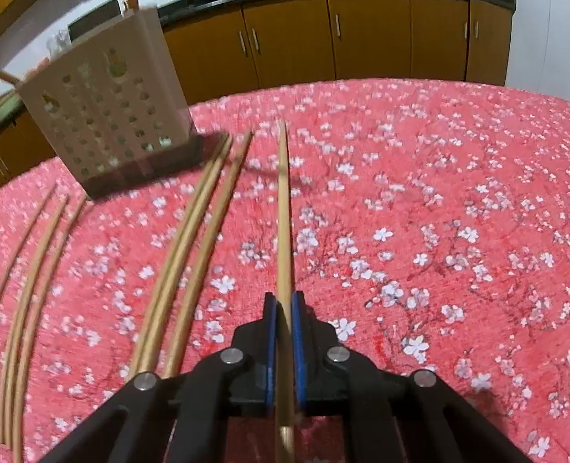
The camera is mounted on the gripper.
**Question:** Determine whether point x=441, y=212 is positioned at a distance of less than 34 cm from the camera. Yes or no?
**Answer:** yes

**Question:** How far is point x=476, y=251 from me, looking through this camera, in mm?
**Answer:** 133

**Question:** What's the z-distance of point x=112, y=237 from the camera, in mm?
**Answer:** 189

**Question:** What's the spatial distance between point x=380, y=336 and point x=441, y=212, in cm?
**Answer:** 9.1

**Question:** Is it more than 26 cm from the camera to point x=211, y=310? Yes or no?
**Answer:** no

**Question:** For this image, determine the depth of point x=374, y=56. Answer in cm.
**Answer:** 113.4

